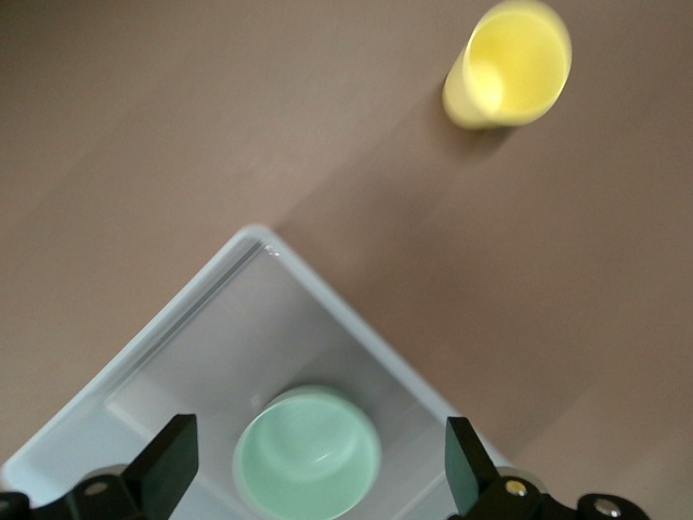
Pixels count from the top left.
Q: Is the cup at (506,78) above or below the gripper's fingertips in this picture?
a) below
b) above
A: b
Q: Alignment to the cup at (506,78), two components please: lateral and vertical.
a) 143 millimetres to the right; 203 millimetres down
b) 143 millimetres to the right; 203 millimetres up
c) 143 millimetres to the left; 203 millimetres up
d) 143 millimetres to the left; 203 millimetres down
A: b
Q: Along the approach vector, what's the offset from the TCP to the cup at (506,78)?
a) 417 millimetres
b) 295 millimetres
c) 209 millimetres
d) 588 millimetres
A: c
